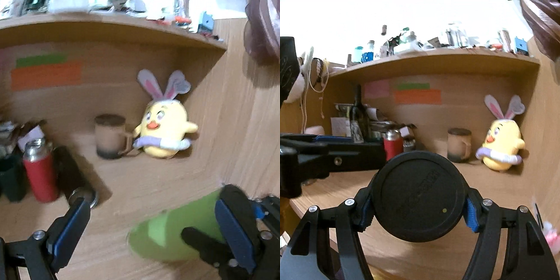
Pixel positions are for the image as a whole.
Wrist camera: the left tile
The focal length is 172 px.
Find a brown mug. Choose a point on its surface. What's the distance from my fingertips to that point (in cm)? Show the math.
Where the fingertips would meet: at (151, 197), depth ≈ 13.1 cm
Brown mug: at (109, 137), depth ≈ 45.9 cm
Forward = object depth - fingertip depth = 45.9 - 13.1 = 32.8 cm
Right of the fingertips ≈ -11.7 cm
Down from the fingertips ≈ -7.8 cm
Straight-line distance = √(forward² + right² + down²) = √(32.8² + (-11.7)² + (-7.8)²) = 35.7 cm
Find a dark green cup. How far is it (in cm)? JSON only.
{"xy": [11, 179], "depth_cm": 25.3}
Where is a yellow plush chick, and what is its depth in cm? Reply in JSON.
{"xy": [164, 131], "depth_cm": 47.6}
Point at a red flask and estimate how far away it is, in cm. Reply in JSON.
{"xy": [39, 173], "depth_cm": 27.0}
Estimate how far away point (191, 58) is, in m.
0.474
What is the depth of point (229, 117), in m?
0.404
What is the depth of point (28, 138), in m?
0.348
